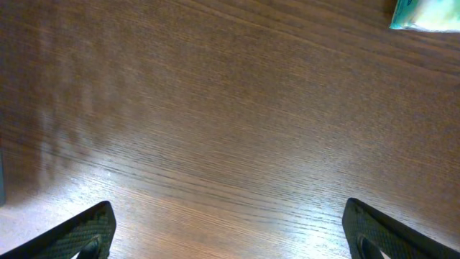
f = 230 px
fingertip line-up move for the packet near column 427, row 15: Right: 10.6 cm, up: 7.3 cm.
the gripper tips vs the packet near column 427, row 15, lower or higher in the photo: Lower.
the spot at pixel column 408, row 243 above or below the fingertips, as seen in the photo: Below.
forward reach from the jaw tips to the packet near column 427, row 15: 6.8 cm.
